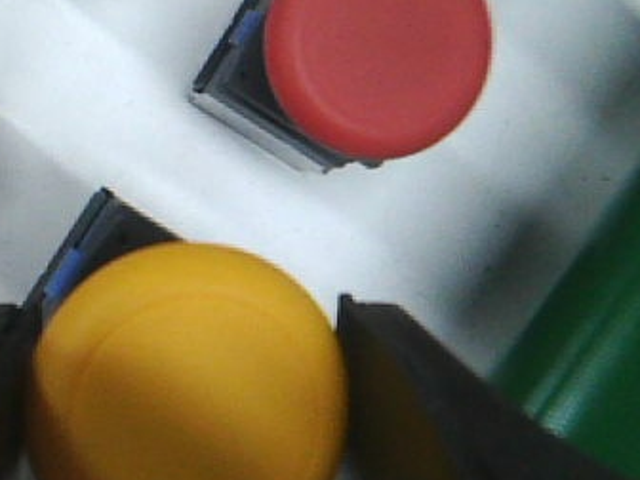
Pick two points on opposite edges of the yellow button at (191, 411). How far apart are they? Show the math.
Real size ≈ 3.9 cm
Opposite edges: (35, 347), (336, 470)
Size in pixels = sqrt((336 - 35)^2 + (470 - 347)^2) = 325 px
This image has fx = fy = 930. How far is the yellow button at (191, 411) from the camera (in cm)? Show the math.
Depth = focal length * real size / size in pixels = 930 * 3.9 / 325 = 11.2 cm
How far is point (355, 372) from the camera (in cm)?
11.7
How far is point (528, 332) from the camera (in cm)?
17.1
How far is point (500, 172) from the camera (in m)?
0.234
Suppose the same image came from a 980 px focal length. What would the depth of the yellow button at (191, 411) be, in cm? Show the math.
Depth = focal length * real size / size in pixels = 980 * 3.9 / 325 = 11.8 cm
